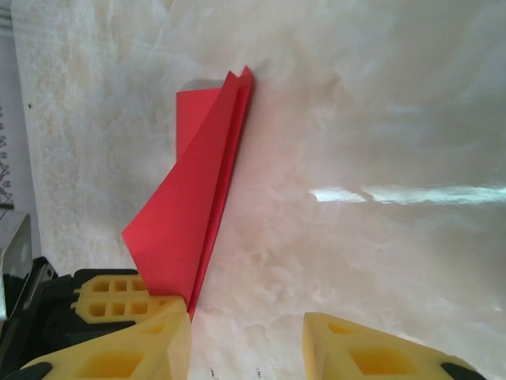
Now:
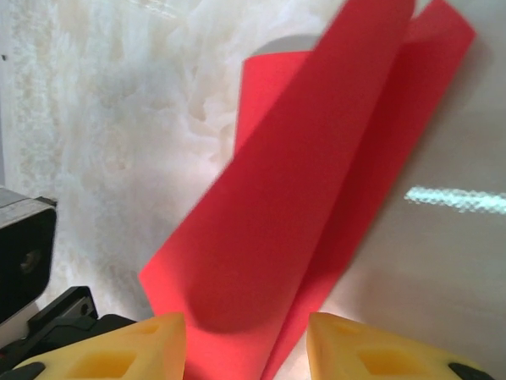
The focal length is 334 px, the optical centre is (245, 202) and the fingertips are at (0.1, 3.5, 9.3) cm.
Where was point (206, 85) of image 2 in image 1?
[155, 103]
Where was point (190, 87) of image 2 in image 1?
[148, 106]
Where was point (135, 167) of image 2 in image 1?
[124, 164]
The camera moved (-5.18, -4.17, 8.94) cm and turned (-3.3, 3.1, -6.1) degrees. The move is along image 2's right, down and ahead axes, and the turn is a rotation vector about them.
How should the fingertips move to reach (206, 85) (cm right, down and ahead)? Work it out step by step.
Same point in image 1: (155, 103)
Lens distortion: small
Corrected for the turn = (155, 103) rotated by (3.3, -3.1, 6.1) degrees = (146, 70)
Disparity in x = 146 − 206 = -60 px
Pixels from centre = 146 − 245 = -99 px
Depth = (focal length × move right − pixels from centre × move ahead) / disparity = (334 × (-5.18) − (-99) × 8.94) / (-60) = (-1730.12 − (-885.06)) / (-60) = -845.06 / (-60) = 14.1 cm
Right of the camera = (x − centre x) × depth / focal length = (206 − 245) × 14.1 / 334 = -1.6 cm
Down from the camera = (y − centre y) × depth / focal length = (85 − 202) × 14.1 / 334 = -4.9 cm
From the fingertips = (right, down, depth) − fingertips = (-1.6, -4.9, 14.1) − (0.1, 3.5, 9.3) = (-1.7, -8.4, 4.8) cm
Between the fingers? no
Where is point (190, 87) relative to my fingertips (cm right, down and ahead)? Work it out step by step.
Same point in image 1: (148, 106)
Lens distortion: small
Corrected for the turn = (148, 106) rotated by (3.3, -3.1, 6.1) degrees = (138, 72)
Disparity in x = 138 − 190 = -52 px
Pixels from centre = 138 − 245 = -107 px
Depth = (focal length × move right − pixels from centre × move ahead) / disparity = (334 × (-5.18) − (-107) × 8.94) / (-52) = (-1730.12 − (-956.58)) / (-52) = -773.54 / (-52) = 14.9 cm
Right of the camera = (x − centre x) × depth / focal length = (190 − 245) × 14.9 / 334 = -2.5 cm
Down from the camera = (y − centre y) × depth / focal length = (87 − 202) × 14.9 / 334 = -5.1 cm
From the fingertips = (right, down, depth) − fingertips = (-2.5, -5.1, 14.9) − (0.1, 3.5, 9.3) = (-2.6, -8.6, 5.6) cm
Between the fingers? no
